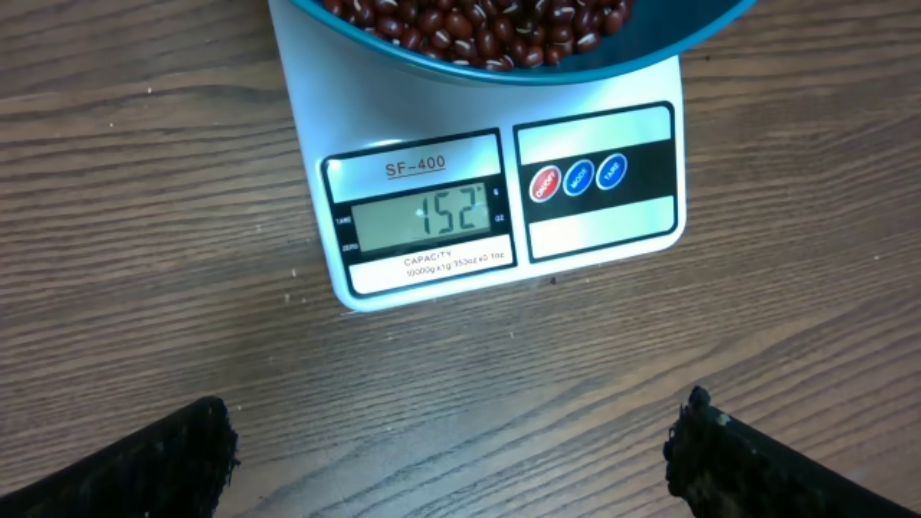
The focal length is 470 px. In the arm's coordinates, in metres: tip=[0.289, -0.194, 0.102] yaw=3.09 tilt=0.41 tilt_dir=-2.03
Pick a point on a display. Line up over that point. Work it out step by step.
Display: at (425, 216)
Going straight down, the gripper lands at: (418, 315)
Offset right in the picture ≈ 0.002 m
Offset up in the picture ≈ 0.043 m
Picture right, in the arm's axes = (cos(yaw), sin(yaw)) = (cos(3.09), sin(3.09)) = (-0.999, 0.052)
Picture up, in the arm's axes = (-sin(yaw), cos(yaw)) = (-0.052, -0.999)
Move = offset right * picture right + offset up * picture up = 0.002 * (-0.999, 0.052) + 0.043 * (-0.052, -0.999) = (-0.004, -0.043) m
New position = tip + move = (0.289, -0.194) + (-0.004, -0.043) = (0.285, -0.237) m
Length of the move = sqrt((-0.004)^2 + (-0.043)^2) = 0.043 m
Already lined up (within 0.02 m)? 0.043 >= 0.02, so no
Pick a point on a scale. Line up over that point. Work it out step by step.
Scale: at (310, 115)
Going straight down, the gripper lands at: (418, 315)
Offset right in the picture ≈ -0.040 m
Offset up in the picture ≈ 0.078 m
Picture right, in the arm's axes = (cos(yaw), sin(yaw)) = (cos(3.09), sin(3.09)) = (-0.999, 0.052)
Picture up, in the arm's axes = (-sin(yaw), cos(yaw)) = (-0.052, -0.999)
Move = offset right * picture right + offset up * picture up = -0.040 * (-0.999, 0.052) + 0.078 * (-0.052, -0.999) = (0.036, -0.080) m
New position = tip + move = (0.289, -0.194) + (0.036, -0.080) = (0.325, -0.274) m
Length of the move = sqrt(0.036^2 + (-0.080)^2) = 0.088 m
Already lined up (within 0.02 m)? 0.088 >= 0.02, so no
